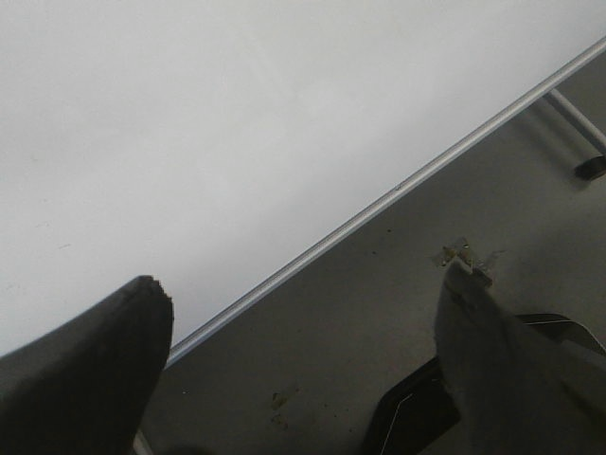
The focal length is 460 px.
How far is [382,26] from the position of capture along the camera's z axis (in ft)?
1.200

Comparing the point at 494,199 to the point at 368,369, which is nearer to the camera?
the point at 368,369

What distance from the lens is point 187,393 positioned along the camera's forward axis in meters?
1.079

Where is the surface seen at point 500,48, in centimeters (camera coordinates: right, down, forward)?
(18.4, -14.7, 43.7)

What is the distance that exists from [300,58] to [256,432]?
934 millimetres

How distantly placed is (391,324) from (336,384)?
186 mm

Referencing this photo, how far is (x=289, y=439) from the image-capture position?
1.033 metres

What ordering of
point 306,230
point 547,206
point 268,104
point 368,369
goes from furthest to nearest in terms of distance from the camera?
point 547,206 > point 368,369 > point 306,230 > point 268,104

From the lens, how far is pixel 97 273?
0.362 metres

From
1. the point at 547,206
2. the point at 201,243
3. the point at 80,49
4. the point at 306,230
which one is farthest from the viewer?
the point at 547,206

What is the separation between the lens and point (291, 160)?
1.290 ft

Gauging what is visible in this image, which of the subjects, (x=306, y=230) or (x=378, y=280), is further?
(x=378, y=280)

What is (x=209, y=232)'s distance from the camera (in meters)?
0.393

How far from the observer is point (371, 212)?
1.562 ft

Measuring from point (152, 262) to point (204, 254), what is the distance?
0.141 feet

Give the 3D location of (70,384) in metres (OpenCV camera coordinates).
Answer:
(-0.038, 0.029, 0.076)

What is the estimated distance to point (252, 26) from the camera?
0.320 m

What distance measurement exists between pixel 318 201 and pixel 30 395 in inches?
14.60

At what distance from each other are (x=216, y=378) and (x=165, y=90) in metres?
0.913

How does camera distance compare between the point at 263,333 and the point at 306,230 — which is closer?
the point at 306,230

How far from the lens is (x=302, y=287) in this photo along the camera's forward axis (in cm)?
113.5

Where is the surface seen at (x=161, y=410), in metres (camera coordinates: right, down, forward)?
(-0.326, 0.468, 1.071)

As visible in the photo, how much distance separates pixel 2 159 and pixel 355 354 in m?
0.924
